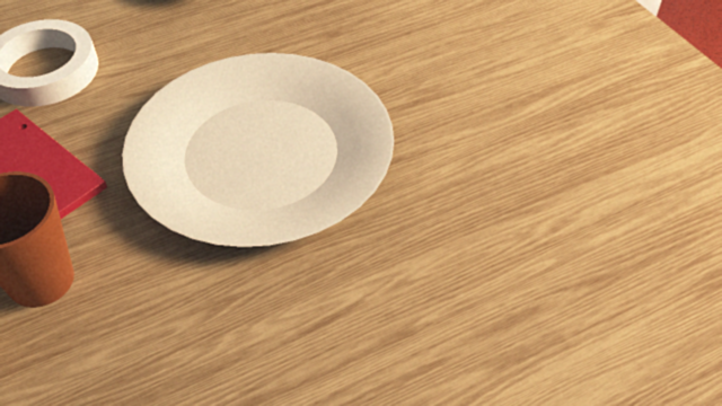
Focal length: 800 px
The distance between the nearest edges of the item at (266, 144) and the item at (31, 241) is 6.7 cm.
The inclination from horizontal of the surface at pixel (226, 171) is 0 deg.
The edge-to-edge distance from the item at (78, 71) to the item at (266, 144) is 8.7 cm.
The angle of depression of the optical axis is 50 deg.
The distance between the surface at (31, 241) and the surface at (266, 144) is 24.0 cm.
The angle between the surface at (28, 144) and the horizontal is 0 deg.
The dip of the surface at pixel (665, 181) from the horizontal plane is 0 deg.
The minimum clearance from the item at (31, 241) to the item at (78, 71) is 18.5 cm.
